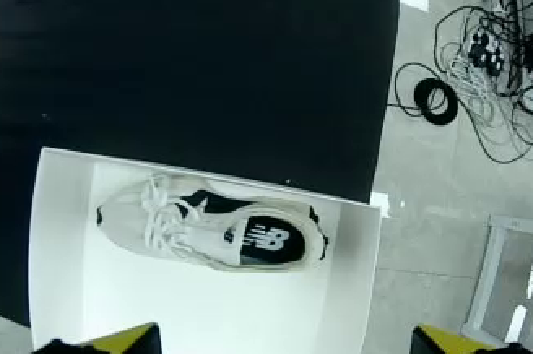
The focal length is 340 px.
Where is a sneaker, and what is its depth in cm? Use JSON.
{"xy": [179, 218], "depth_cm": 38.4}
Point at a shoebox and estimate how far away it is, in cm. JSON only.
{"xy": [262, 348], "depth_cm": 48.2}
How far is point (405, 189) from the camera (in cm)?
128.2
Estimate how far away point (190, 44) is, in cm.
44.5
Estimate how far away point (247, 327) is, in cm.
47.7
